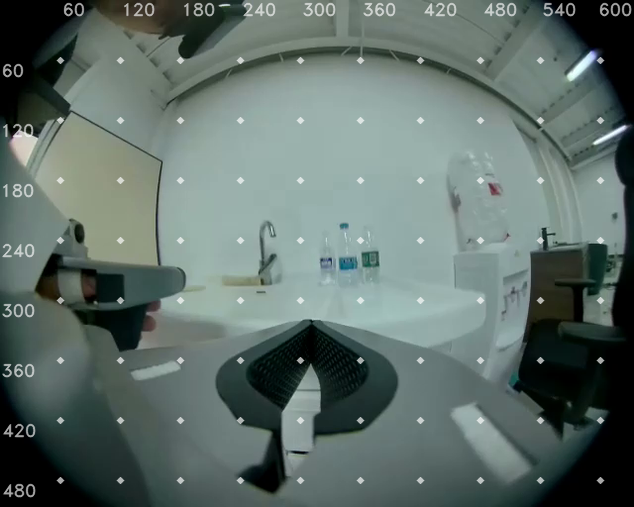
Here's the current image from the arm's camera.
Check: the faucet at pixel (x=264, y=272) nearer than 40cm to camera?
no
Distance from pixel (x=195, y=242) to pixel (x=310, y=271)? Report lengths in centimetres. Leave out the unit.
68.2
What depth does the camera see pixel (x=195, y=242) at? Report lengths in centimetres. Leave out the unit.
71.3
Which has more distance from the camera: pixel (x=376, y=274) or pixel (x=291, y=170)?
pixel (x=291, y=170)
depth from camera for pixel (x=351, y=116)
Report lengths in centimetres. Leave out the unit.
67.6
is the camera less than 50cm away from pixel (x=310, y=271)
no
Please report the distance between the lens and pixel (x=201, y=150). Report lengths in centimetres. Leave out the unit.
74.5
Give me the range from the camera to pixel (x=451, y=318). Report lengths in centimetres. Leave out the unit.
15.2
